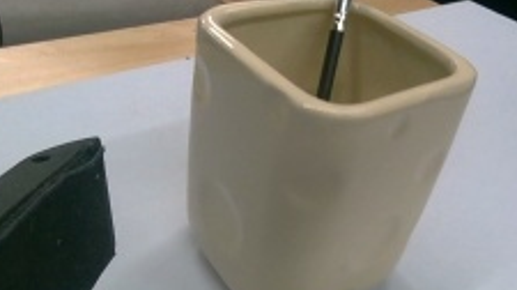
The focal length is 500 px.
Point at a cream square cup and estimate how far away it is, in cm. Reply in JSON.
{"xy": [313, 169], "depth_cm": 15.1}
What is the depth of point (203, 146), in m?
0.191
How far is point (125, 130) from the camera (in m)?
0.294
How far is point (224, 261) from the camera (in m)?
0.203
